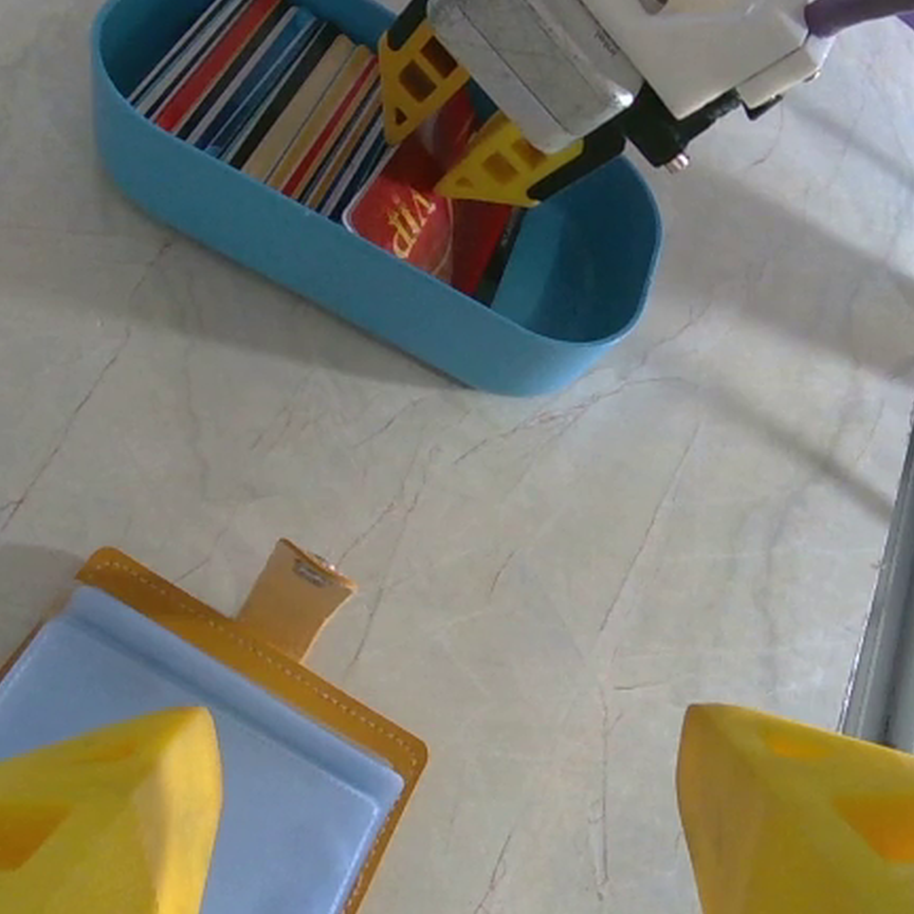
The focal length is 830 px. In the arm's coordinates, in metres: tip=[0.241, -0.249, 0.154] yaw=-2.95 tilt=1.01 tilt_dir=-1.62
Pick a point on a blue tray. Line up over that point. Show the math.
Blue tray: pixel (582, 265)
Going straight down, the gripper lands at: (257, 830)
Offset right in the image ≈ 0.105 m
Offset up in the image ≈ 0.198 m
Image right, in the arm's axes = (cos(yaw), sin(yaw)) = (cos(-2.95), sin(-2.95)) = (-0.982, -0.190)
Image up, in the arm's axes = (-sin(yaw), cos(yaw)) = (0.190, -0.982)
Move = offset right · image right + offset up · image up = 0.105 · (-0.982, -0.190) + 0.198 · (0.190, -0.982) = (-0.065, -0.214) m
Target = tip + move = (0.241, -0.249) + (-0.065, -0.214) = (0.176, -0.463) m
Length of the move = √((-0.065)² + (-0.214)²) = 0.224 m
Lined up already (within 0.02 m)? 0.224 ≥ 0.02, so no
